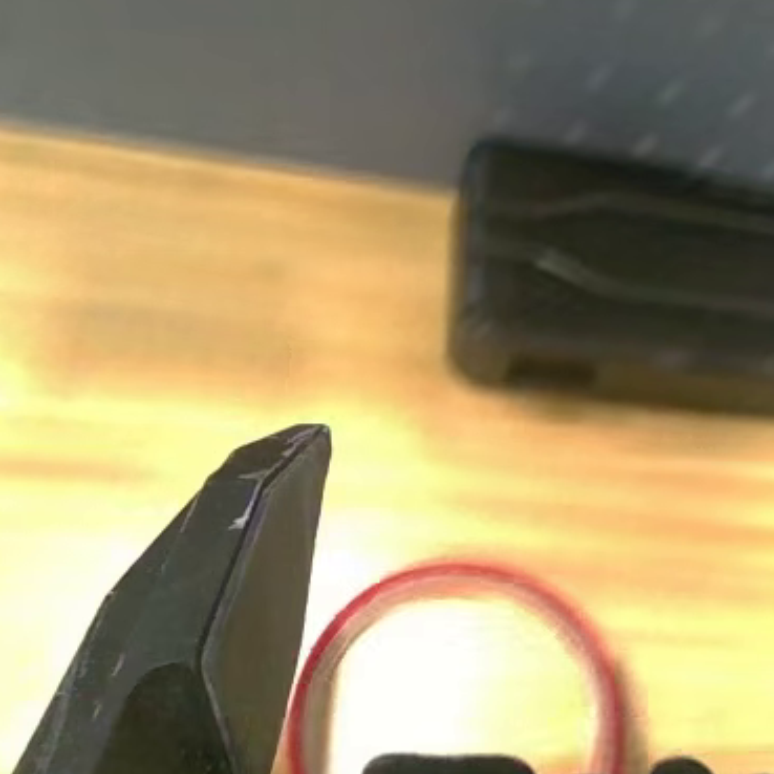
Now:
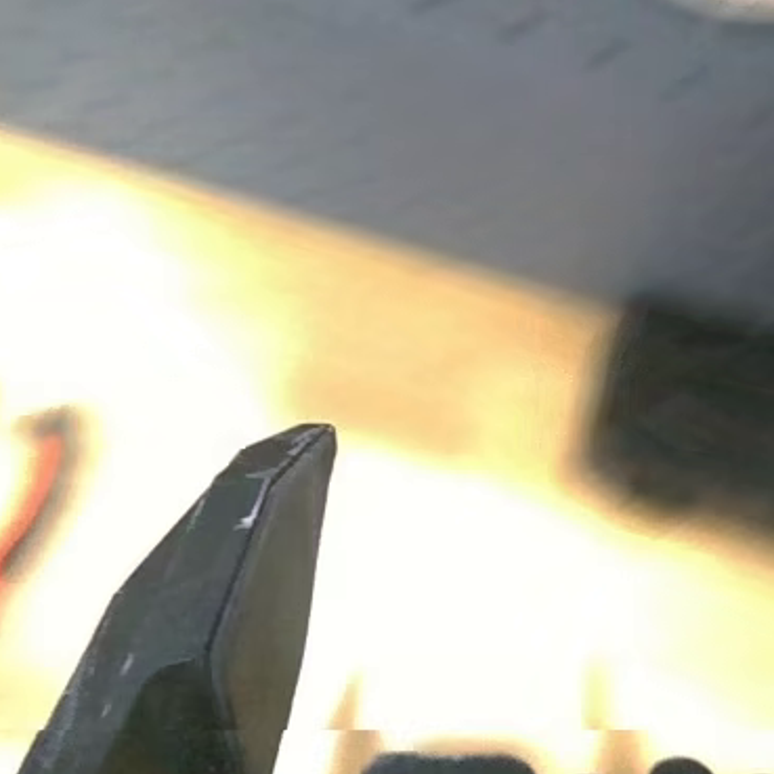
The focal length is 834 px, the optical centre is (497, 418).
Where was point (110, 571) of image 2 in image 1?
out of view
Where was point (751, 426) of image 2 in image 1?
[651, 264]
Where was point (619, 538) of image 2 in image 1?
[518, 439]
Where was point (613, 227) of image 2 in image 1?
[431, 53]
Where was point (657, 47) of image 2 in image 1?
out of view
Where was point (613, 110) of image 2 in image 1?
out of view
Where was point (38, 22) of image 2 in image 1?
out of view
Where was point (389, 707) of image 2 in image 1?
hidden
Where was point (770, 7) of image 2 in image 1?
out of view
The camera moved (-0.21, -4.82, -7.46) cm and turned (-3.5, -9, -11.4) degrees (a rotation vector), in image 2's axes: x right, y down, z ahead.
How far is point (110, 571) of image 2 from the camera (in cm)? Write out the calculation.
Same point in image 1: out of view, so can't triangulate
Estimated depth ≈ 28.7 cm
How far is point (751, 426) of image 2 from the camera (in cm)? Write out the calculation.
Same point in image 1: (651, 264)
Lens distortion: small
Corrected for the turn = (651, 264) rotated by (3.5, 9, 11.4) degrees = (829, 252)
Shift in y = 252 - 426 = -174 px
Pixels from centre = 252 - 418 = -166 px
Depth = (focal length · move down - pixels from centre · move ahead) / shift = (834 · (-4.82) - (-166) · (-7.46)) / (-174) = (-4019.88 - 1238.36) / (-174) = -5258.24 / (-174) = 30.2 cm
